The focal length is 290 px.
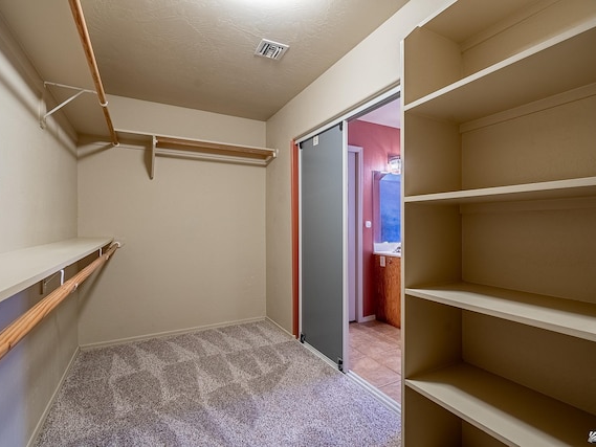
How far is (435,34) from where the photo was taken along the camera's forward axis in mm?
1283

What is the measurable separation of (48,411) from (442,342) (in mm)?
2300

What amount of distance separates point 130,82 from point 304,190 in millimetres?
1788

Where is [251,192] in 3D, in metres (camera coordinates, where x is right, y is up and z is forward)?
(-0.54, 0.37, 3.43)

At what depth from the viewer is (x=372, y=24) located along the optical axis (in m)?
1.80

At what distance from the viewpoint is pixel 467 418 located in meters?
0.97

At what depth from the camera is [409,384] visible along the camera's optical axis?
1.19m

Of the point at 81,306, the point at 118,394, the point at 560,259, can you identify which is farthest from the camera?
the point at 81,306

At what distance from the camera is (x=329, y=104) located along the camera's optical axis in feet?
7.66

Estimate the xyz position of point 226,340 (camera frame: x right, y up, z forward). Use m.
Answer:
(-0.70, -1.15, 2.87)

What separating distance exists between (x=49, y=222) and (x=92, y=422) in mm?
1241

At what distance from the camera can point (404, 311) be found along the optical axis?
48.2 inches

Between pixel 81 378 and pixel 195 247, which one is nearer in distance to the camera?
pixel 81 378

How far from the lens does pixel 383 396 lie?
1911mm

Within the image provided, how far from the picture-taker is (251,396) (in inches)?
76.8

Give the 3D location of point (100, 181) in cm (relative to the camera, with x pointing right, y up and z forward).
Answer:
(-186, 40, 277)

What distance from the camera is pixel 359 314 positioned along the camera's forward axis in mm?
3501

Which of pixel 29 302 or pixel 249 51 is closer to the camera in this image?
pixel 29 302

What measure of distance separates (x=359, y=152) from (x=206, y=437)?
9.96 feet

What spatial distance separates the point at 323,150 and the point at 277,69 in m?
0.74

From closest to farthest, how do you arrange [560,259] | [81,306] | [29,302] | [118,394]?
1. [560,259]
2. [29,302]
3. [118,394]
4. [81,306]

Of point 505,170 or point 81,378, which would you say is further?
point 81,378

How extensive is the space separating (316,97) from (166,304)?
98.5 inches
